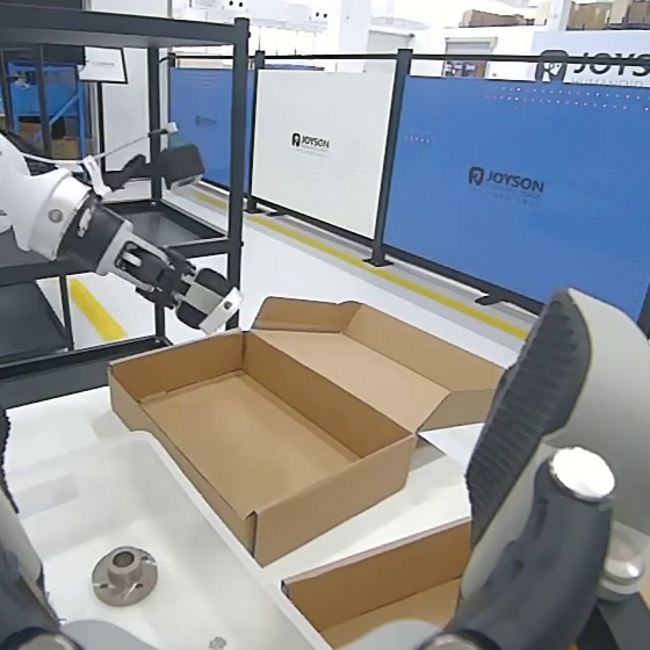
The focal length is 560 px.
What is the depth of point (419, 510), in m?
0.540
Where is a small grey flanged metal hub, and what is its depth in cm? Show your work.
Pixel: (123, 577)
Opposite edges: (92, 576), (157, 576)
Size in the image = 157 - 92 = 65 px
True size ~ 5.2 cm
Distance = focal length * true size / size in the image = 560 * 5.2 / 65 = 44.8 cm
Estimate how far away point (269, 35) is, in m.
5.815
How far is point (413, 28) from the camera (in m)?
5.849
